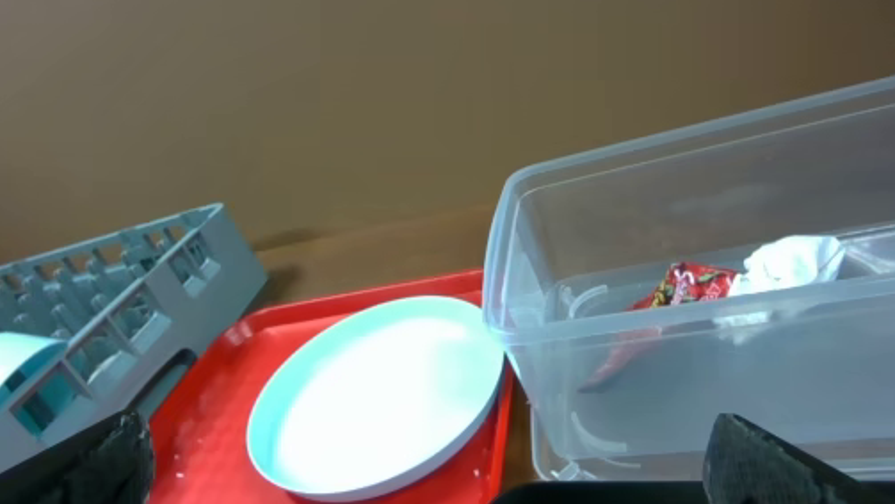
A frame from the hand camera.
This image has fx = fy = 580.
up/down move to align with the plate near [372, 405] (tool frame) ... 20.4 cm down
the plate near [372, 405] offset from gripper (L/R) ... 4.0 cm left
